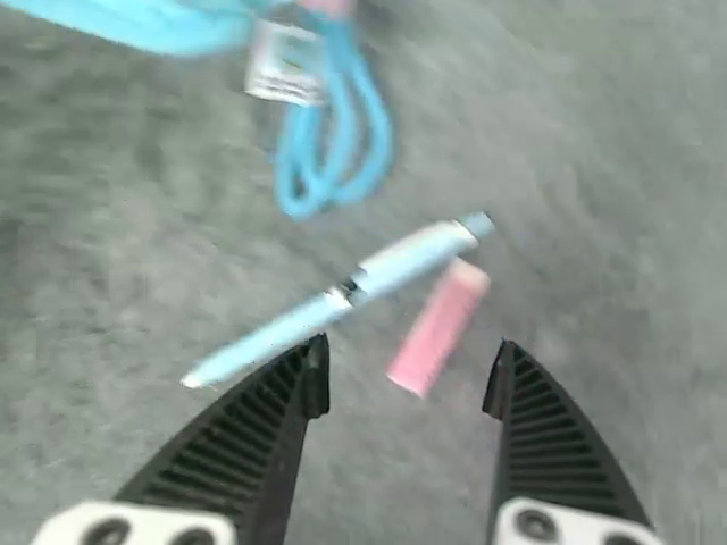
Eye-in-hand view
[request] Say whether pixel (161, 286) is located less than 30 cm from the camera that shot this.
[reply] yes
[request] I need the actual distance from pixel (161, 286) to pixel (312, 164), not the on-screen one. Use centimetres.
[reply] around 8.2 cm
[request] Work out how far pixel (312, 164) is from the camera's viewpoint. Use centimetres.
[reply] around 22.0 cm
